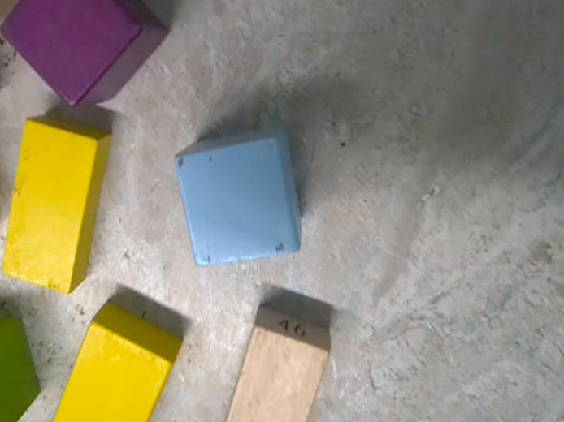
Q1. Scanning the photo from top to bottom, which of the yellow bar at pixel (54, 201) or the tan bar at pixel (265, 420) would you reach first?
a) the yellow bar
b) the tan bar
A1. a

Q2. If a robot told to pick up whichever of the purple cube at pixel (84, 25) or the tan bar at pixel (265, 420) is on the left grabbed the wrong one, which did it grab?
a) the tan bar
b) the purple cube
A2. a

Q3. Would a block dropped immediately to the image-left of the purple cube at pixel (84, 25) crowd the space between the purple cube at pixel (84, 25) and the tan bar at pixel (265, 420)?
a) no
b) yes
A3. a

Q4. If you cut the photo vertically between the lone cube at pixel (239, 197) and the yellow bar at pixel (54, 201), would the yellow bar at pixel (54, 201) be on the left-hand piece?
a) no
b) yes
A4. b

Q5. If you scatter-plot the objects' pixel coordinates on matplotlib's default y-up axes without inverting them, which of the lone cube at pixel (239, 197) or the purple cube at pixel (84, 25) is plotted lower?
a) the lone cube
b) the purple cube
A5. b

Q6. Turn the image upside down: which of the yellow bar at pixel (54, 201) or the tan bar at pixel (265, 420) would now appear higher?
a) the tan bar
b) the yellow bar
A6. a

